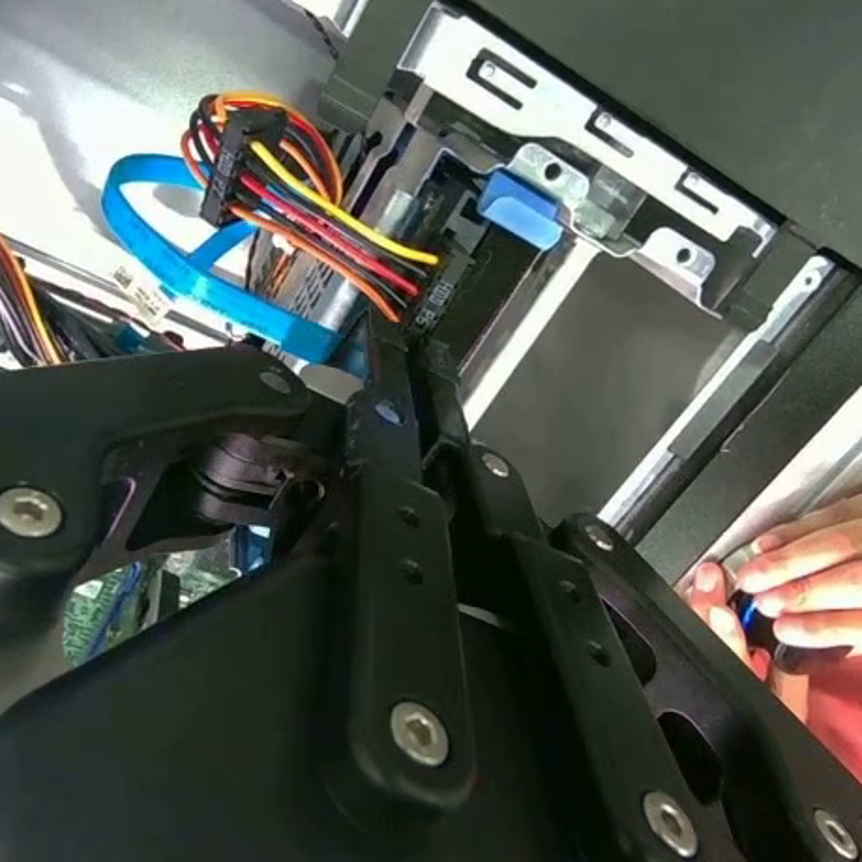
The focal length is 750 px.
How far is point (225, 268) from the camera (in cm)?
30.5
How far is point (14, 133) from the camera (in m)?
0.277
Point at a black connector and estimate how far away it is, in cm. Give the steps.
Location: (246, 126)
Edge pixels: (219, 225), (262, 109)
Apparent size = sqrt((262 - 219)^2 + (225 - 109)^2) = 124 px
True size: about 2.5 cm
Distance = focal length * true size / apparent size = 750 * 2.5 / 124 = 15.1 cm
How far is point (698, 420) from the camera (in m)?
0.166
